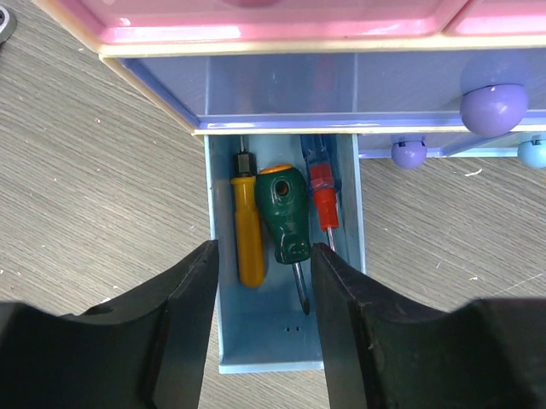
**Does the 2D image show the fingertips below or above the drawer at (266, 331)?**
above

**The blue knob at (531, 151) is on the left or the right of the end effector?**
right

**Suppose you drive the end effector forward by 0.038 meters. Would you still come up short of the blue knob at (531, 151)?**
yes

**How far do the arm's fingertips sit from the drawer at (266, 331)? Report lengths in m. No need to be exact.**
0.07 meters

